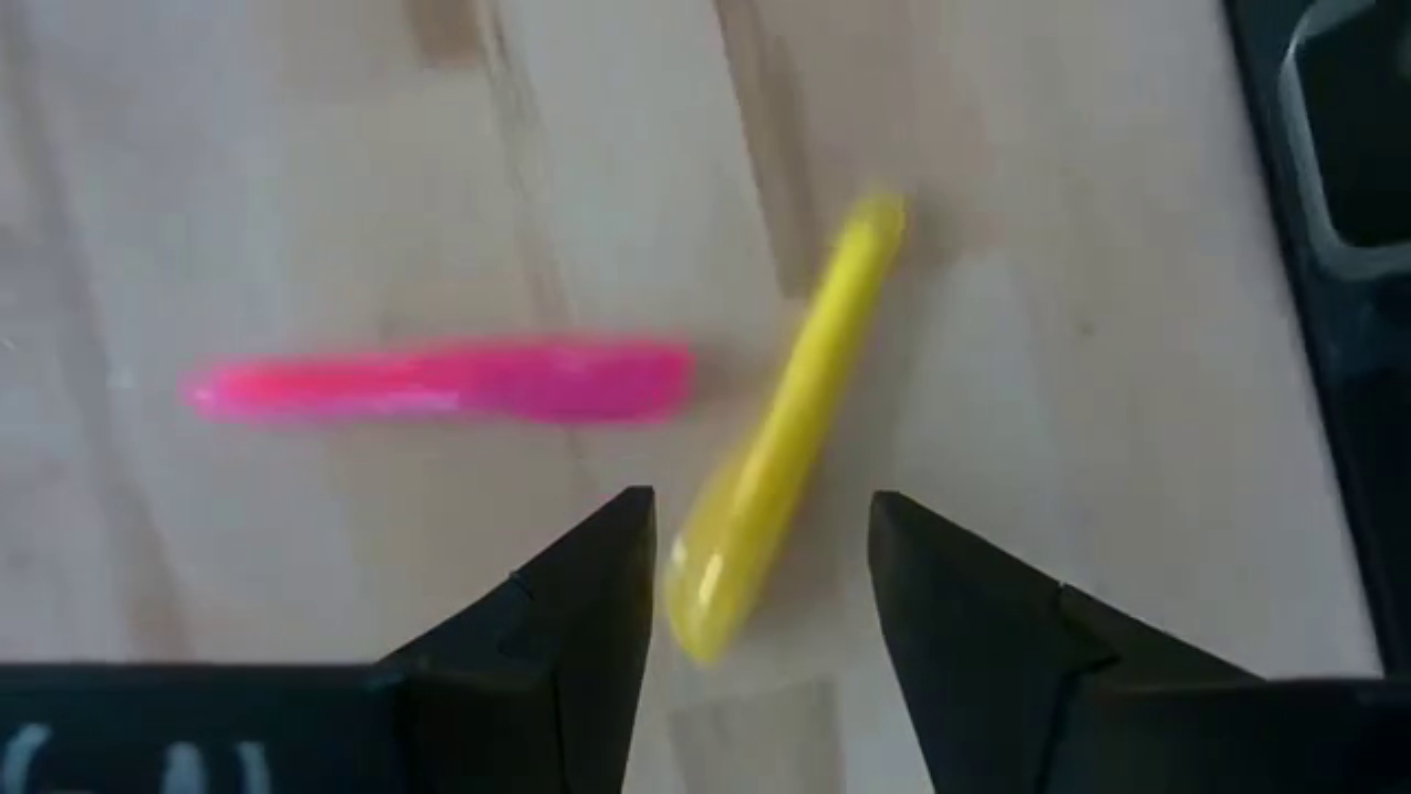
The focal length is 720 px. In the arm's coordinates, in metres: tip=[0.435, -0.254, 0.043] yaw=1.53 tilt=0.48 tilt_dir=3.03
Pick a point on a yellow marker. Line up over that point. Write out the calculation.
Yellow marker: pixel (785, 431)
Where the gripper would land: (768, 526)
Error right in the image ≈ 0.003 m
Error up in the image ≈ 0.016 m
Image right, in the arm's axes = (cos(yaw), sin(yaw)) = (cos(1.53), sin(1.53)) = (0.041, 0.999)
Image up, in the arm's axes = (-sin(yaw), cos(yaw)) = (-0.999, 0.041)
Move = error right × image right + error up × image up = 0.003 × (0.041, 0.999) + 0.016 × (-0.999, 0.041) = (-0.016, 0.004) m
Target = tip + move = (0.435, -0.254) + (-0.016, 0.004) = (0.419, -0.250) m
Length of the move = √((-0.016)² + 0.004²) = 0.016 m
Lined up already (within 0.02 m)? 0.016 < 0.02, so yes
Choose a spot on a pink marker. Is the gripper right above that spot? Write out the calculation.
Pink marker: pixel (442, 380)
Where the gripper would land: (768, 526)
Error right in the image ≈ -0.056 m
Error up in the image ≈ 0.025 m
Image right, in the arm's axes = (cos(yaw), sin(yaw)) = (cos(1.53), sin(1.53)) = (0.041, 0.999)
Image up, in the arm's axes = (-sin(yaw), cos(yaw)) = (-0.999, 0.041)
Move = error right × image right + error up × image up = -0.056 × (0.041, 0.999) + 0.025 × (-0.999, 0.041) = (-0.027, -0.055) m
Target = tip + move = (0.435, -0.254) + (-0.027, -0.055) = (0.408, -0.309) m
Length of the move = √((-0.027)² + (-0.055)²) = 0.061 m
Lined up (within 0.02 m)? 0.061 ≥ 0.02, so no
